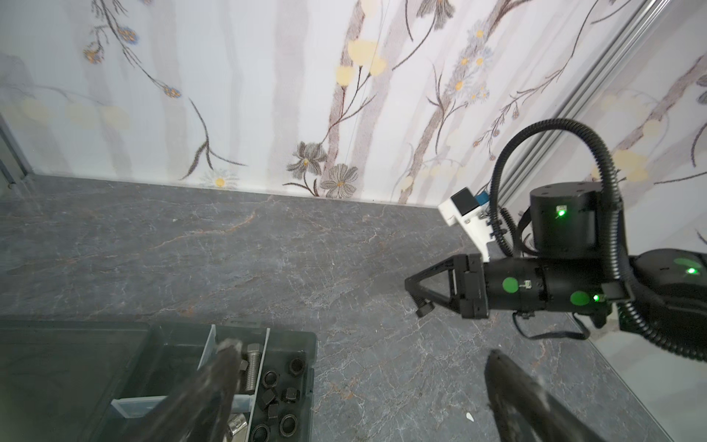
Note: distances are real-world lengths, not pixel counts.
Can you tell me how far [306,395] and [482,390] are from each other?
0.304 meters

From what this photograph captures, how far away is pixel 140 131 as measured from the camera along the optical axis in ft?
1.520

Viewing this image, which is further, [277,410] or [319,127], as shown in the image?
[319,127]

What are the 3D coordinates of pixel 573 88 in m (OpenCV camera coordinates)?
(0.603, -0.346, 0.703)

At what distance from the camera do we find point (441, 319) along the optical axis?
48.9 centimetres

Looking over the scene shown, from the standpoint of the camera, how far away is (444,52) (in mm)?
540

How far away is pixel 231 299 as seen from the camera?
38.8cm

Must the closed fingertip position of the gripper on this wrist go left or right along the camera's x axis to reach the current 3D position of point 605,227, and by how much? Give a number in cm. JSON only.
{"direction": "right", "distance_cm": 21.0}

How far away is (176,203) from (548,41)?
2.949 ft

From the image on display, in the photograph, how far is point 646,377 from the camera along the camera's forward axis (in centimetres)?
56.1

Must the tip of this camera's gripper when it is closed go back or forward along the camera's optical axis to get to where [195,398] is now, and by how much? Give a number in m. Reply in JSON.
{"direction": "back", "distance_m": 0.023}

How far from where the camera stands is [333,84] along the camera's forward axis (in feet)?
1.688

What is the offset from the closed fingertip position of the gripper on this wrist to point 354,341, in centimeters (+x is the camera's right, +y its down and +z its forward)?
(-1.0, 13.8, 30.9)

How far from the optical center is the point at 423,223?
70.4 centimetres

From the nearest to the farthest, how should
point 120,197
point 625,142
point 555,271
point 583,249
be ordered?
point 583,249, point 555,271, point 120,197, point 625,142

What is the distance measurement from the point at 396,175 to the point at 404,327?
400 millimetres

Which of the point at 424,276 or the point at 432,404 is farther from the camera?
the point at 432,404

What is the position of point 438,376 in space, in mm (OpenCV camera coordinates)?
(126, 245, 407)

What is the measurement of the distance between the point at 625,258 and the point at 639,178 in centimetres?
57.9

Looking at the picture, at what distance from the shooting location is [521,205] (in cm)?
83.6

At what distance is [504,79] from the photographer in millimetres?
622

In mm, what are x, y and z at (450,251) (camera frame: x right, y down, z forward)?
(236, 82, 653)

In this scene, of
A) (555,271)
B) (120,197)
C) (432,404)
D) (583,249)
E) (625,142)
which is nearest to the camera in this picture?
(583,249)

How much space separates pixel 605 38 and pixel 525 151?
299 mm

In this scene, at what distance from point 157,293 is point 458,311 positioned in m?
0.420

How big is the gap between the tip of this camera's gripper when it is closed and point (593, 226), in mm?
246

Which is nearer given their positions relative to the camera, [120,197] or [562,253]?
[562,253]
